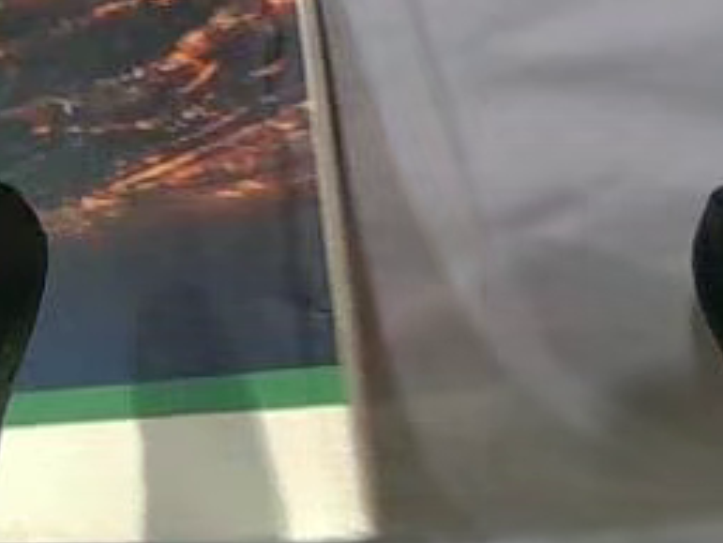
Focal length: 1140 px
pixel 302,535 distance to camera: 14.2 cm
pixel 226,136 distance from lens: 14.1 cm
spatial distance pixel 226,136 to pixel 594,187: 4.6 cm
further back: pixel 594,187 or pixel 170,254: pixel 170,254
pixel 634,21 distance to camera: 12.1 cm
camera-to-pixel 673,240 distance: 12.2 cm
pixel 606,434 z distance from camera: 12.8 cm
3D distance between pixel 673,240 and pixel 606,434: 2.3 cm
